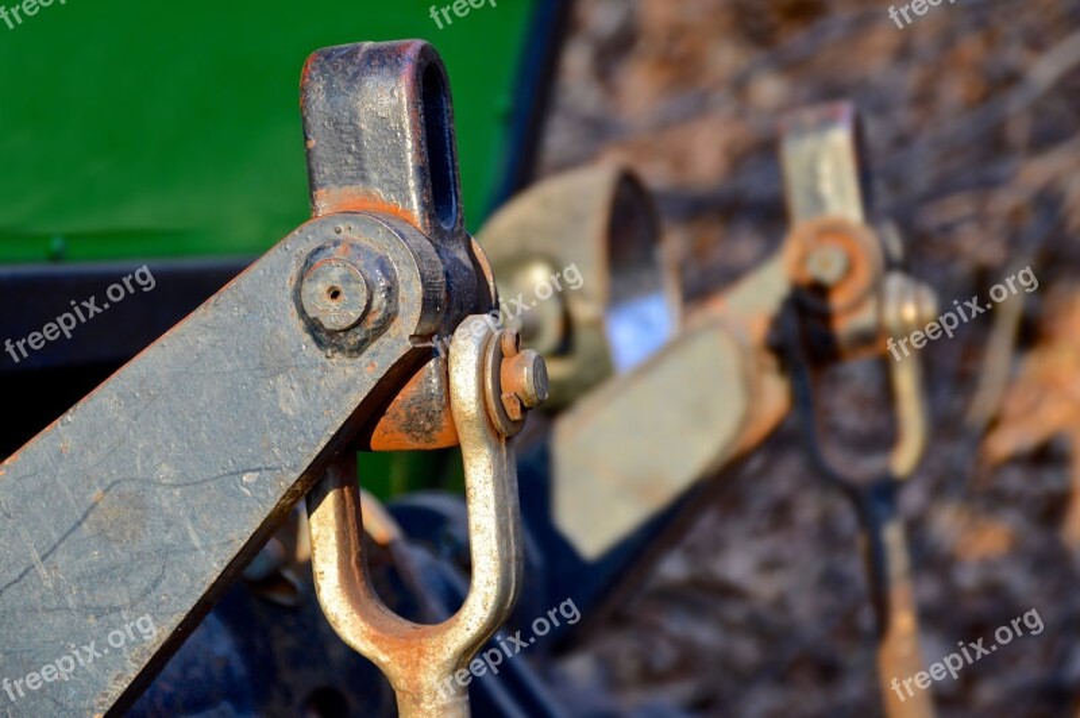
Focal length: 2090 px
From the look of it, the large hex bolt at <521, 377> is 35.1 inches from the camera.
